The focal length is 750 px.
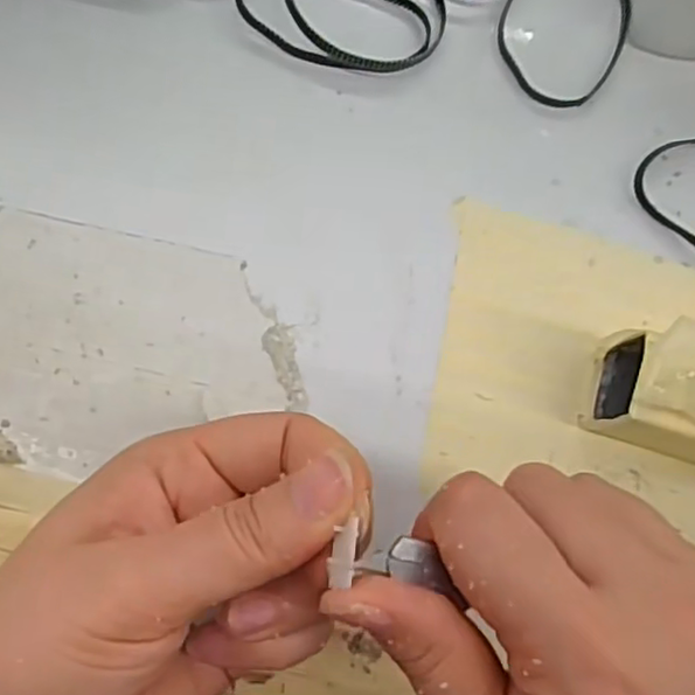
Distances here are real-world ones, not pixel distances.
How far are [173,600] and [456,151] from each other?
0.196 m

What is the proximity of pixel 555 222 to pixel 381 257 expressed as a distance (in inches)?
2.68

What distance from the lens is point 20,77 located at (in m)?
0.264

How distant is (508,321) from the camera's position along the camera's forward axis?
275mm

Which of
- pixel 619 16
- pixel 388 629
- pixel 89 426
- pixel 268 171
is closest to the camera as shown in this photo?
pixel 388 629

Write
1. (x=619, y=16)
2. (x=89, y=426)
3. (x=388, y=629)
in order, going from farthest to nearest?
(x=619, y=16) > (x=89, y=426) > (x=388, y=629)

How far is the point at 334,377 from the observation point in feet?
0.857

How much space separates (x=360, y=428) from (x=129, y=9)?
6.88 inches

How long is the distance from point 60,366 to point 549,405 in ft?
0.556

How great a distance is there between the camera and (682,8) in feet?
0.944

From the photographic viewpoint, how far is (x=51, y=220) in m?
0.255

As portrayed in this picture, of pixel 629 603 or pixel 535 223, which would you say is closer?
pixel 629 603

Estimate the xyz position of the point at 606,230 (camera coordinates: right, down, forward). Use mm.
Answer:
(95, -43, 291)

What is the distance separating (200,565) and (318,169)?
0.162 meters

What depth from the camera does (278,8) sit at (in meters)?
0.278

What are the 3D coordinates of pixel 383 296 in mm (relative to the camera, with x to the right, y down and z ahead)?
(12, -18, 270)

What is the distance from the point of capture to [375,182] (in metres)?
0.278

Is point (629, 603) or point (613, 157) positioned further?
point (613, 157)

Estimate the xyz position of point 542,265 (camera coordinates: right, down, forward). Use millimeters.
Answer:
(70, -30, 284)

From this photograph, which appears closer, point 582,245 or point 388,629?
point 388,629

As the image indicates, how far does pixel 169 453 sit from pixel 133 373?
66 millimetres

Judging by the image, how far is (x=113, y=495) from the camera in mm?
181

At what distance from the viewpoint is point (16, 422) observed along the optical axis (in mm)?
239
